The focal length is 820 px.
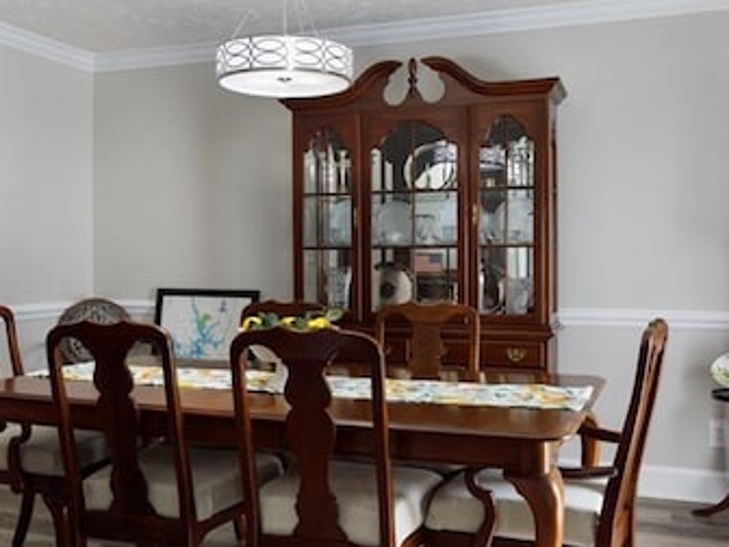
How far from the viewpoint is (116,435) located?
2353 millimetres

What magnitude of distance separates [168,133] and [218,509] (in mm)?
2995

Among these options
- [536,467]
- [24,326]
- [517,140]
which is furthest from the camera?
[24,326]

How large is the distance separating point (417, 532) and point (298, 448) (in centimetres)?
43

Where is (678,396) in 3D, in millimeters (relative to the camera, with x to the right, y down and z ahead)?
(1534, 598, 3984)

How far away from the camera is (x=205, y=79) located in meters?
4.82

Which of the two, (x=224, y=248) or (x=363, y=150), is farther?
(x=224, y=248)

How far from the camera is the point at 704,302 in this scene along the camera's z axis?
393 cm

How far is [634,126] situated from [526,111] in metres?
0.63

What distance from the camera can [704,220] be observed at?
391 centimetres

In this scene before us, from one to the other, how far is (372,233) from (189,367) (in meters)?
1.29

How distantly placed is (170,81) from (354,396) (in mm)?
3056

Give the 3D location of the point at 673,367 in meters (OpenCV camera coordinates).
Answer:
(1.51, 0.46, 3.99)

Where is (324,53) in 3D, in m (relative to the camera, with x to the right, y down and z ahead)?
(-0.13, -0.71, 2.62)

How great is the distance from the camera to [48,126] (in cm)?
478

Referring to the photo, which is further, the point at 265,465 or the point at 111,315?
the point at 111,315

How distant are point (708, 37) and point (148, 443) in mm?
3132

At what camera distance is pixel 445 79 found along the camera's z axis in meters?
3.90

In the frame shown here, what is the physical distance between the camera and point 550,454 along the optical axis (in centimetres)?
204

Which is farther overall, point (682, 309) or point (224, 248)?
point (224, 248)

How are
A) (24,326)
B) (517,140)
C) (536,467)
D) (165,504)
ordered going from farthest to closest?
(24,326)
(517,140)
(165,504)
(536,467)

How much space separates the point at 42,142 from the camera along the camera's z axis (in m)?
4.75

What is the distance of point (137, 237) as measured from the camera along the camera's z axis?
199 inches
